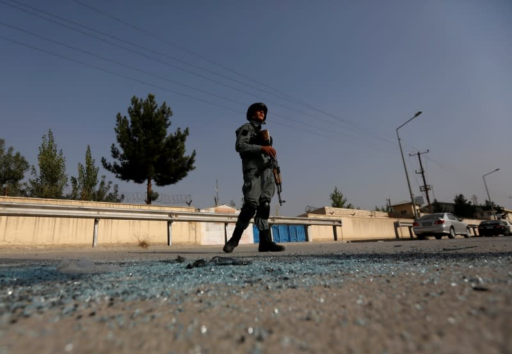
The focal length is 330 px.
larger of pair the assault rifle and the afghan police officer ... afghan police officer
distance from camera to the afghan police officer (m) ... 3.63
